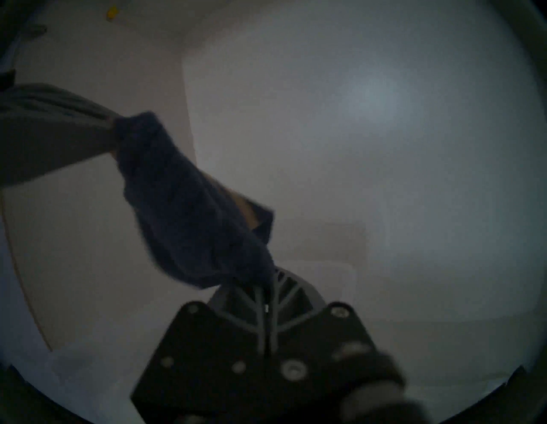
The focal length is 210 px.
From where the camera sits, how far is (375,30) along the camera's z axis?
0.382 meters

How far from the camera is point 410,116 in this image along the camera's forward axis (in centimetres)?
39.5

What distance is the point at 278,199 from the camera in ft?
1.876

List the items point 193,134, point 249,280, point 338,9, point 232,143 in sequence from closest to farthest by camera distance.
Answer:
point 249,280 → point 338,9 → point 232,143 → point 193,134

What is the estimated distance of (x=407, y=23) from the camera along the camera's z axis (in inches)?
13.64

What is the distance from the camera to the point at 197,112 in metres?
0.647

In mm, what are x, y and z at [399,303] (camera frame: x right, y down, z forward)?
(317, 233, 471)

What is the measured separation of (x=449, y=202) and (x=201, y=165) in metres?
0.684

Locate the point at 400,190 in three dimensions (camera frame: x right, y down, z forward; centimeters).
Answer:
(28.4, -4.0, 43.2)

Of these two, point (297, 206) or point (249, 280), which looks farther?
point (297, 206)

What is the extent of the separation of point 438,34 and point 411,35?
6.3 cm

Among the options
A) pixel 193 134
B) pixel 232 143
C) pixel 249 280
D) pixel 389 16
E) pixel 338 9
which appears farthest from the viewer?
pixel 193 134

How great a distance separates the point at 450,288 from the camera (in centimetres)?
41.0

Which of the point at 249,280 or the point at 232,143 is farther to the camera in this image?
the point at 232,143

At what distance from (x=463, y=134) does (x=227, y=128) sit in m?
0.586

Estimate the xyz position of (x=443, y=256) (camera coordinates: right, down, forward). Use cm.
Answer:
(38.5, 10.4, 41.0)

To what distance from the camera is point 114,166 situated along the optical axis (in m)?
0.457

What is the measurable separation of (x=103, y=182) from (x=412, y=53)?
74.1 cm

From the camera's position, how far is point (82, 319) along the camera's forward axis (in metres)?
0.359

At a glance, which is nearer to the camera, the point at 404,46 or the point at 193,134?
the point at 404,46

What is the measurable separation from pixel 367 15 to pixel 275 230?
1.896 ft

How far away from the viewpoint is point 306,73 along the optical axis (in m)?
0.474

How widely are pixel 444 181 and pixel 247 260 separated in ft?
1.599
